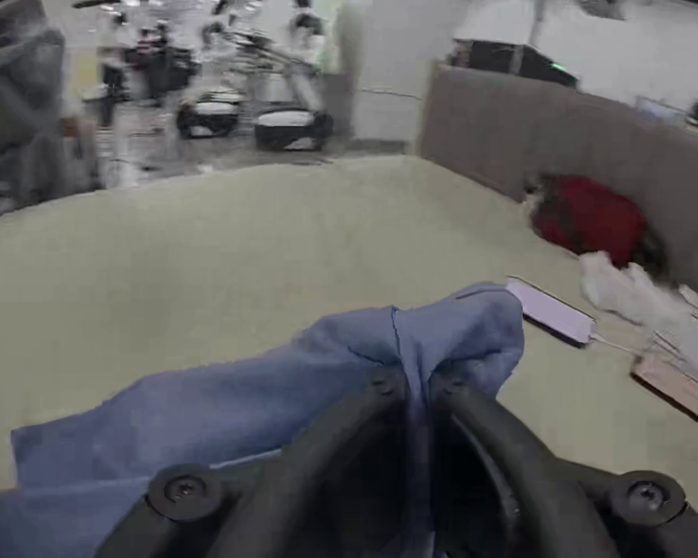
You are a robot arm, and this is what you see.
> How far is the point at (450, 440) from where the picture was taken?
Options: 0.05 m | 0.08 m | 0.15 m
0.08 m
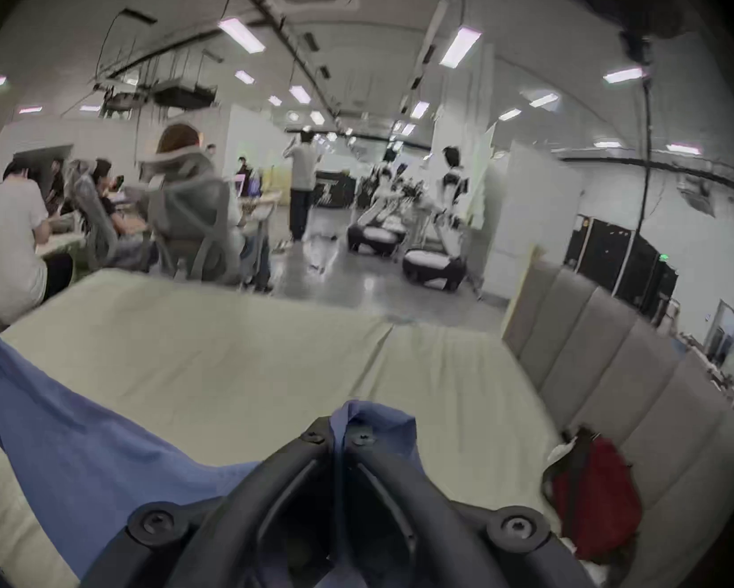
> How far is the point at (388, 190) from where the picture was taken?
Options: 3.24 m | 1.73 m
3.24 m
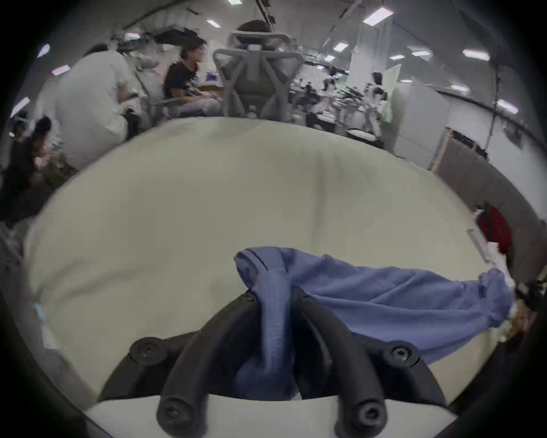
> How far is the point at (302, 130) from where the picture was taken?
Options: 0.81 m | 1.62 m
0.81 m
